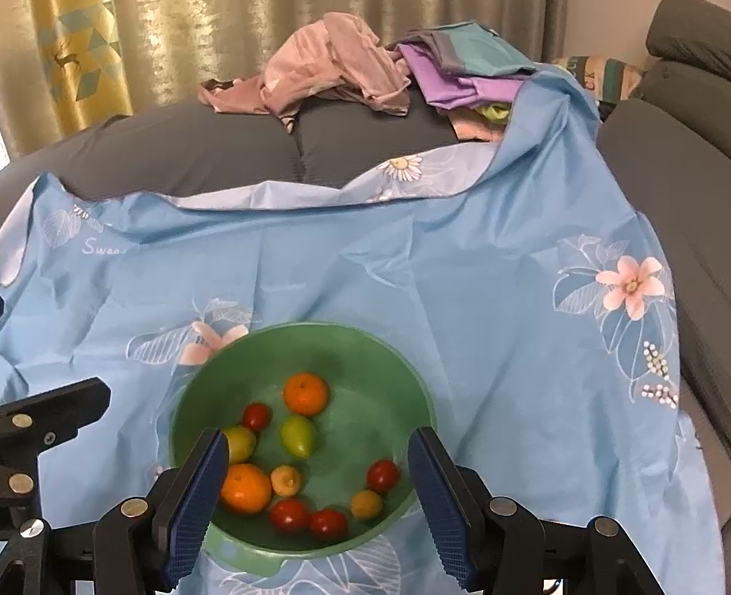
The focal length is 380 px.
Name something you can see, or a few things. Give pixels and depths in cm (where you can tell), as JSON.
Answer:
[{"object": "green bowl", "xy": [299, 331], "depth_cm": 33.2}, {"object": "grey sofa", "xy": [719, 212]}, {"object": "blue floral cloth", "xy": [445, 261], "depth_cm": 54.5}]

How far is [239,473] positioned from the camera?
260mm

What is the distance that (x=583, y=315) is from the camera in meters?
0.472

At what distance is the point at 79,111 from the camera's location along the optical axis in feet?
2.335

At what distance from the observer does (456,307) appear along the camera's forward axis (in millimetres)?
475

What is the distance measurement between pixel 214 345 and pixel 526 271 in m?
0.448

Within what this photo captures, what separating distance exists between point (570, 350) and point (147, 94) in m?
1.123

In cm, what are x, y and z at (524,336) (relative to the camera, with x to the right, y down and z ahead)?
(20.3, 4.4, 44.3)

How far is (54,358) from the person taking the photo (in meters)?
0.342

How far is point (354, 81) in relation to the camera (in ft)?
1.734

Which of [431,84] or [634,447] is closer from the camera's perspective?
[634,447]

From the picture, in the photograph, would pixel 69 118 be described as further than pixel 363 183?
Yes

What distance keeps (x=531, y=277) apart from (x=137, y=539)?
0.563 metres

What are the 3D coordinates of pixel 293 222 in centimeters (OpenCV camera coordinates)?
(-11.6, -12.5, 59.9)

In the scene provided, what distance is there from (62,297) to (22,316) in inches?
3.77

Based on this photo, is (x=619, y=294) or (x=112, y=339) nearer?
(x=112, y=339)

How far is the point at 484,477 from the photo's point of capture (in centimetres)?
30.5

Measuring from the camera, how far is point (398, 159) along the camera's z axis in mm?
562
